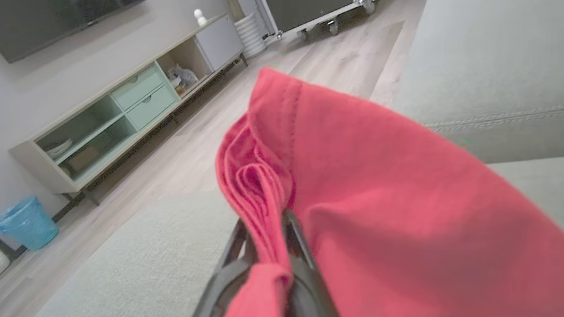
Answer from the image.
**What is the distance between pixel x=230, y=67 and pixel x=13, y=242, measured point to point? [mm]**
approximately 2411 mm

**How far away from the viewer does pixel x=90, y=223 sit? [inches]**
approximately 63.1 in

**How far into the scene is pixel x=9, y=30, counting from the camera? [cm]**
approximately 169.1 cm

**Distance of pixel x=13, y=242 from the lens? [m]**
approximately 1.681 m

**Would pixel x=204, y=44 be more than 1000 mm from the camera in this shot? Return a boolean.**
true

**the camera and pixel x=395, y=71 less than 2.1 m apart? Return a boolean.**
true

